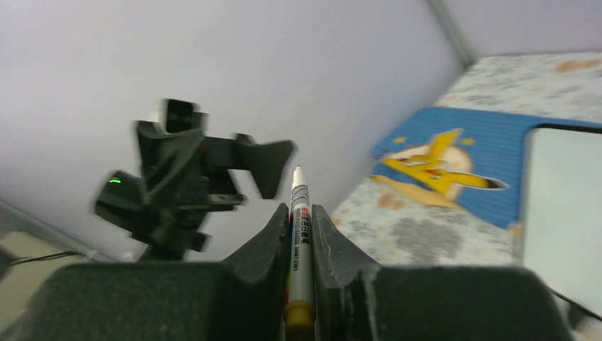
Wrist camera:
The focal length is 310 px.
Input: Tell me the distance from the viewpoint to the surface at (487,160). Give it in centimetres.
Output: Somewhere near 58.5 centimetres.
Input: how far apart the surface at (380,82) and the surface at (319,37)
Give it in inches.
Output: I'd say 7.9 inches.
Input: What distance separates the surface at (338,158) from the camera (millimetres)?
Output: I'd say 839 millimetres.
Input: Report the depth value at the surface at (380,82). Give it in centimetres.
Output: Looks like 81.0 centimetres.
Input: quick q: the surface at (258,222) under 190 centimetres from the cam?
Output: Yes.
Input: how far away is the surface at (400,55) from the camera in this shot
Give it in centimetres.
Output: Its depth is about 80.6 centimetres.
